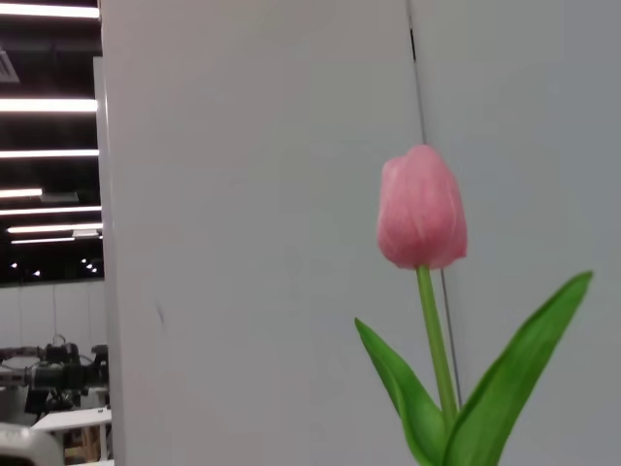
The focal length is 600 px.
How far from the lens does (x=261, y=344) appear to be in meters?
0.672

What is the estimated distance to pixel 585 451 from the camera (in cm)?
71.4

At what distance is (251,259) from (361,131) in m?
0.210

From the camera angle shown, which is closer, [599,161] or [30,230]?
[599,161]

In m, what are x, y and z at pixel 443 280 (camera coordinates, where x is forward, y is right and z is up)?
(0.747, 0.184, -0.065)

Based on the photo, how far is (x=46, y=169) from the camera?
243.41 inches

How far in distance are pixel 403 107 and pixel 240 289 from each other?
0.308 m

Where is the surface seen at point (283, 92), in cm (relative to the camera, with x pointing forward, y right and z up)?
(71.8, -1.3, 16.0)

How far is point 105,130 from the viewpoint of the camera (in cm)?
69.0

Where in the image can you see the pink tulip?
[422,208]

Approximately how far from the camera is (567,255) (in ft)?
2.459

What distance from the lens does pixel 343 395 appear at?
691 mm

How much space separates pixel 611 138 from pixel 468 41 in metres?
0.224

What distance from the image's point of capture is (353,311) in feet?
2.323

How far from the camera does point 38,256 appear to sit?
6.295 m

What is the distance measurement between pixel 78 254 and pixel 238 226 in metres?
6.120

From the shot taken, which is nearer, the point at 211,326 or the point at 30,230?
the point at 211,326
